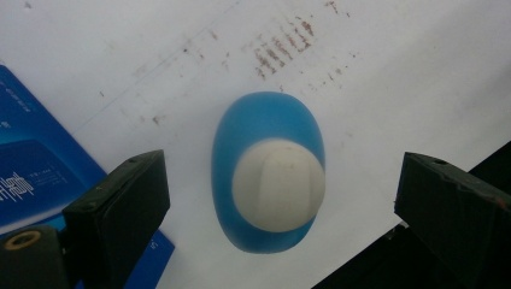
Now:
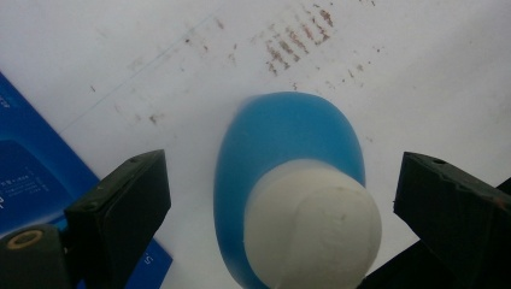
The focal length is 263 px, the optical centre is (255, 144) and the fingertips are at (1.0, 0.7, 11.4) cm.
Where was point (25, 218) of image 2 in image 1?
[50, 205]
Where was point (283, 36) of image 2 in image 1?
[270, 45]
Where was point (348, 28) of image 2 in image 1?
[327, 37]
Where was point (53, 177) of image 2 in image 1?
[70, 172]
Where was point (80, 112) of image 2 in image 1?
[90, 115]
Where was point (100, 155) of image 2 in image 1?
[109, 154]
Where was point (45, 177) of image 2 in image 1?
[63, 171]
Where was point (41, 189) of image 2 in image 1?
[61, 181]
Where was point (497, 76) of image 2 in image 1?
[458, 76]
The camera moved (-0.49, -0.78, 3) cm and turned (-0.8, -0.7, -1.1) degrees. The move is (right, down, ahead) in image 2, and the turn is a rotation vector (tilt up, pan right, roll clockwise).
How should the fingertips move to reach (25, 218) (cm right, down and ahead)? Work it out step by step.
Same point in image 1: (50, 205)
Lens distortion: small
Corrected for the turn = (50, 205) rotated by (0.8, 0.7, 1.1) degrees = (55, 197)
Shift in x = 55 - 25 = 30 px
Pixels from centre = 55 - 255 = -200 px
Depth = (focal length * move right - pixels from centre * move ahead) / shift = (263 * (-0.49) - (-200) * 3) / 30 = (-128.87 - (-600)) / 30 = 471.13 / 30 = 15.7 cm
Right of the camera ~ -13.9 cm
Down from the camera ~ 4.5 cm
Offset = (right, down, depth) - fingertips = (-13.9, 4.5, 15.7) - (1.0, 0.7, 11.4) = (-14.9, 3.8, 4.3) cm
Would closing now pinch that exact spot? no
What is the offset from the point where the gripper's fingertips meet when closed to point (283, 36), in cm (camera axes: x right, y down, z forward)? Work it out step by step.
Same point in image 1: (270, 45)
Lens distortion: small
Corrected for the turn = (270, 45) rotated by (0.8, 0.7, 1.1) degrees = (275, 41)
Shift in x = 275 - 283 = -8 px, too small to triangulate
Depth by eye ~ 23.3 cm
Right of the camera = (x - centre x) * depth / focal length = (283 - 255) * 23.3 / 263 = 2.5 cm
Down from the camera = (y - centre y) * depth / focal length = (36 - 144) * 23.3 / 263 = -9.6 cm
Offset = (right, down, depth) - fingertips = (2.5, -9.6, 23.3) - (1.0, 0.7, 11.4) = (1.5, -10.3, 11.9) cm
Would closing now pinch that exact spot? no
